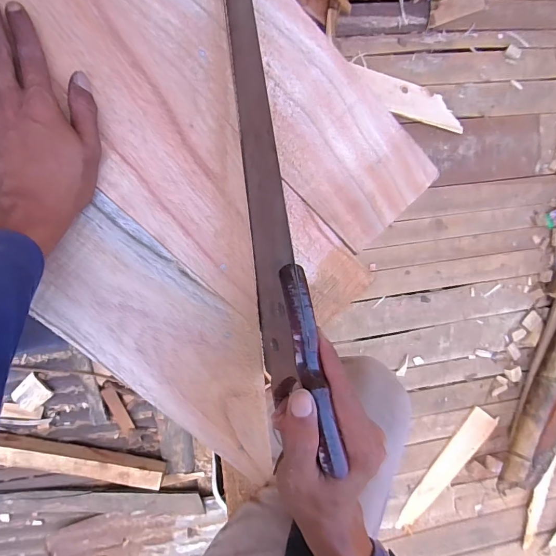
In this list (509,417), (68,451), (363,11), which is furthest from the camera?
(68,451)

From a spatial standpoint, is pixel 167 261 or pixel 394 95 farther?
pixel 394 95

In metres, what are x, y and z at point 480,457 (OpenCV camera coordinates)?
(0.697, 0.623, 1.361)

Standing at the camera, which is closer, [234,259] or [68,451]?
[234,259]

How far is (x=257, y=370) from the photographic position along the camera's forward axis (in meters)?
0.367

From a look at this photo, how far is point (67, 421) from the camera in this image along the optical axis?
1512 millimetres

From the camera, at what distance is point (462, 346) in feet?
4.404

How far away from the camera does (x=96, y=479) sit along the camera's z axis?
1.467m

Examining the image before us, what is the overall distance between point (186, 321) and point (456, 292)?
1.196 metres

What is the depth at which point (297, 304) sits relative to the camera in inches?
10.26

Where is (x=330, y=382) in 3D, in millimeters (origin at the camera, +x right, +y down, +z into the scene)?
(34, 70, 257)

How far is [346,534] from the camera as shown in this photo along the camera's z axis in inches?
10.88

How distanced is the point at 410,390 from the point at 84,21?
1.303 metres

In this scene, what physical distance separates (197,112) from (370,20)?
113.1 cm

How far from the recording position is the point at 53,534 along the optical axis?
1.576 m

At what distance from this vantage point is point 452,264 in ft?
4.310

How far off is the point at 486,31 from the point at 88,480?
7.055 feet

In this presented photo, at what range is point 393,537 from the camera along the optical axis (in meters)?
1.311

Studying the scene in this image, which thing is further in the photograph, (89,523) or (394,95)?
(89,523)

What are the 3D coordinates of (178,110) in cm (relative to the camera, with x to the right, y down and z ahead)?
(-8.6, -14.3, 32.8)

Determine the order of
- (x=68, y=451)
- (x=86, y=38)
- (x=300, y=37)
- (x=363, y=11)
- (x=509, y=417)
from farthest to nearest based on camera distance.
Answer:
(x=68, y=451), (x=509, y=417), (x=363, y=11), (x=300, y=37), (x=86, y=38)

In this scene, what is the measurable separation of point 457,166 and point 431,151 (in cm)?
12.6

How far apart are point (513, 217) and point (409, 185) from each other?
1.174m
